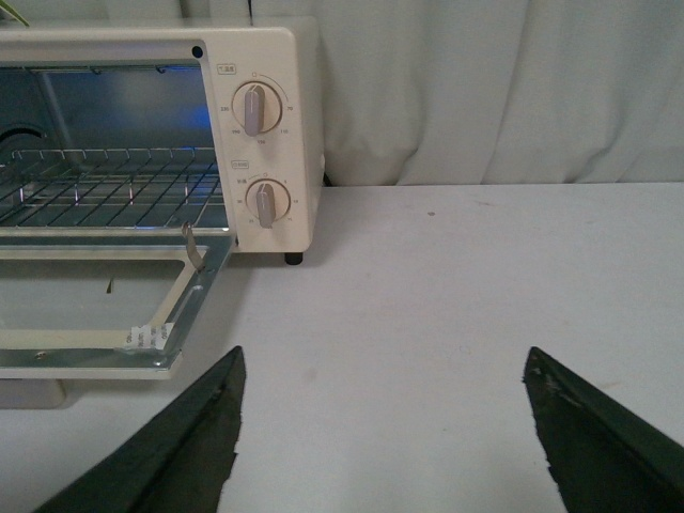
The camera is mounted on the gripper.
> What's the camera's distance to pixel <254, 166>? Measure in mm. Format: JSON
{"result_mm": 331}
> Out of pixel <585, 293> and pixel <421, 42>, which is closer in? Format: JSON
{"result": "pixel <585, 293>"}
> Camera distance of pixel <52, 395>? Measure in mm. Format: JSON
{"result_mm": 260}
